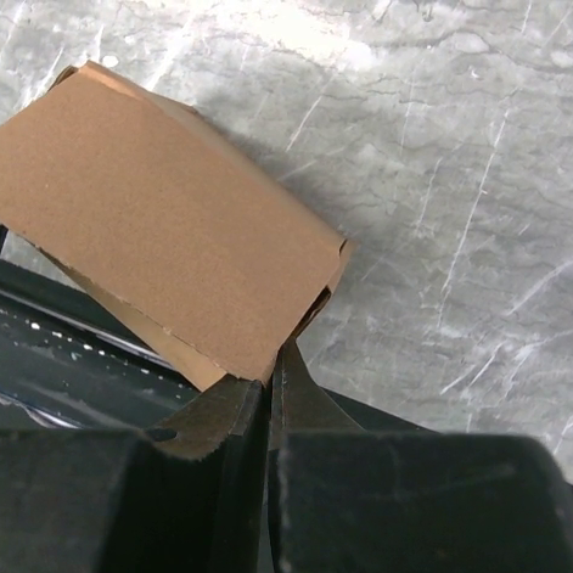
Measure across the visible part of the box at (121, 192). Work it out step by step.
Physical size ~ 10.7 cm
Opposite edges: (17, 113), (302, 331)
Size in the image = sqrt((302 - 17)**2 + (331 - 113)**2) = 359 px
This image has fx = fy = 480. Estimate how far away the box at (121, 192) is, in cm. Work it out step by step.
Distance from the camera = focal length * physical size / size in the image = 480 * 10.7 / 359 = 14.3 cm
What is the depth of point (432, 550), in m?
0.029
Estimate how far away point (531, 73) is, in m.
0.209
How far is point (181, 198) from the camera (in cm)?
14.5
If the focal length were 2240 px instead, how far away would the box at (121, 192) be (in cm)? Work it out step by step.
Distance from the camera = focal length * physical size / size in the image = 2240 * 10.7 / 359 = 66.8 cm
